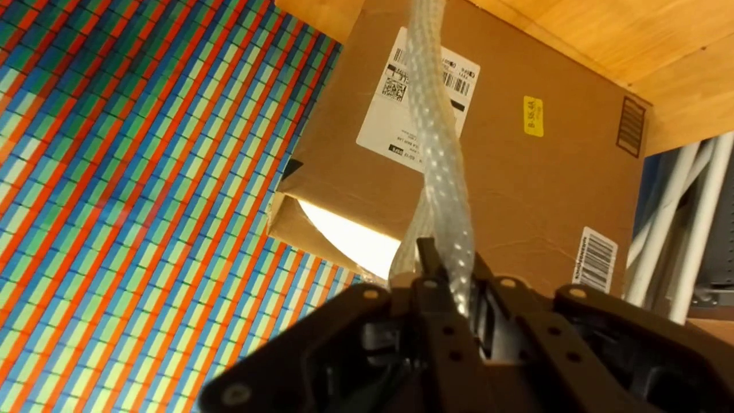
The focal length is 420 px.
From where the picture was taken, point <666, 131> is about 589 millimetres away.
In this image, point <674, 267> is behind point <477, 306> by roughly 942 millimetres.
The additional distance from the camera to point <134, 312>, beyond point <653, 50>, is 269 millimetres.
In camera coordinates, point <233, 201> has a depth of 838 millimetres.
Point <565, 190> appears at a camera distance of 480 millimetres.
